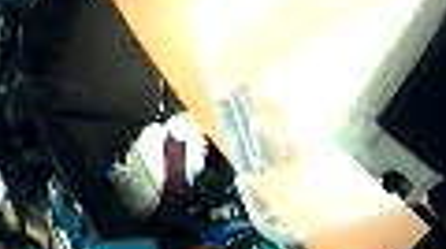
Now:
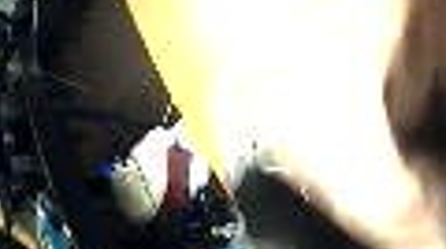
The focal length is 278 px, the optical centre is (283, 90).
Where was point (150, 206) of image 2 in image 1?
[152, 197]
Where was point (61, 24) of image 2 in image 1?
[48, 42]
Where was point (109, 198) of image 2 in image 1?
[113, 197]
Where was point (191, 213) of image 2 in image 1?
[190, 200]
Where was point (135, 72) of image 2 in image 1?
[129, 75]
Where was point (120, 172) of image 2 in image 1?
[122, 171]
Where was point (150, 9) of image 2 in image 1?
[142, 13]
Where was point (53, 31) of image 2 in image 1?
[41, 51]
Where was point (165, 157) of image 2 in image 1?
[161, 151]
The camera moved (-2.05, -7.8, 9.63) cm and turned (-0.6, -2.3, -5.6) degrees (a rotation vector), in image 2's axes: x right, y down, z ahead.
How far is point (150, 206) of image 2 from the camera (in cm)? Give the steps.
In image 1: (152, 197)
Lens distortion: too large to triangulate
Depth ≈ 105.3 cm
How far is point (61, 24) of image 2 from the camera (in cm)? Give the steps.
In image 1: (48, 42)
Lens distortion: too large to triangulate
Depth ≈ 267.8 cm
